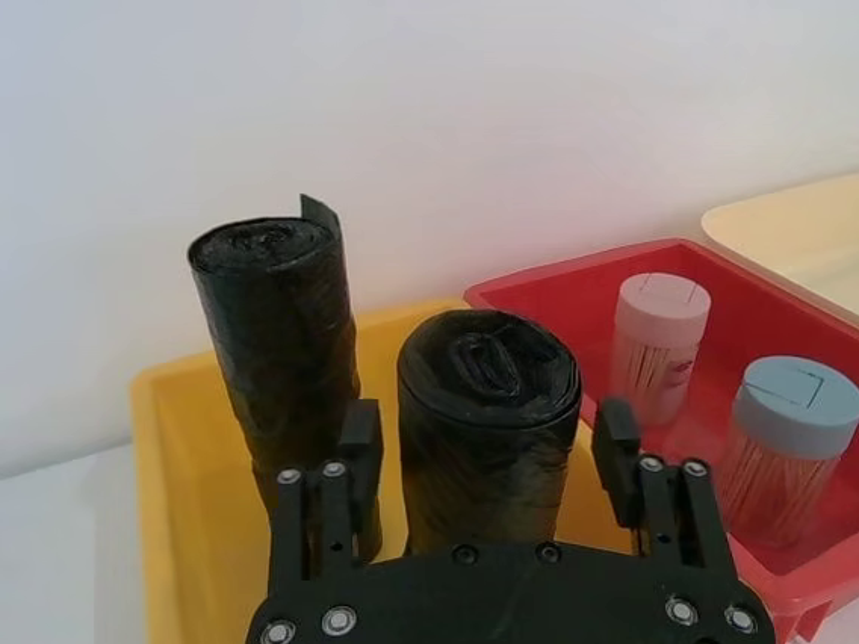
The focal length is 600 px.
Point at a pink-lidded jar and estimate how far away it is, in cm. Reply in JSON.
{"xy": [663, 309], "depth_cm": 34.0}
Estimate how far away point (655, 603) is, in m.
0.11
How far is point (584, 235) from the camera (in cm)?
45.1
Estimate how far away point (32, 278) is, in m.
0.30
